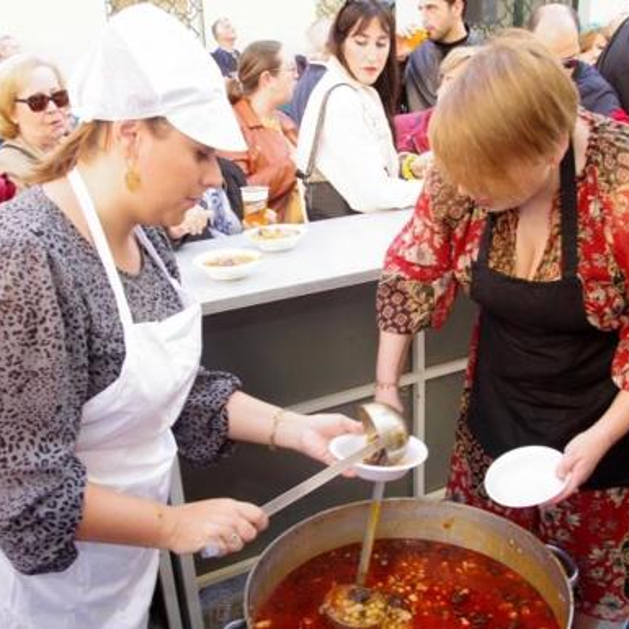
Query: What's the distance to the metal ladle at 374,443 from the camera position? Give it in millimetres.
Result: 1480 millimetres.
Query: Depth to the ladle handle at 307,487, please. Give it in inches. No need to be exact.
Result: 53 inches.
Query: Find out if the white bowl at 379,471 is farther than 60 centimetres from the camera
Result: Yes.
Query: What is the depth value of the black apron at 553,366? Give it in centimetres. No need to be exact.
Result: 167 centimetres.
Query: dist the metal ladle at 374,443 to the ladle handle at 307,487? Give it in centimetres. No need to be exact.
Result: 18 centimetres.
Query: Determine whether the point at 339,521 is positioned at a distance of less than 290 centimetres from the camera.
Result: Yes.
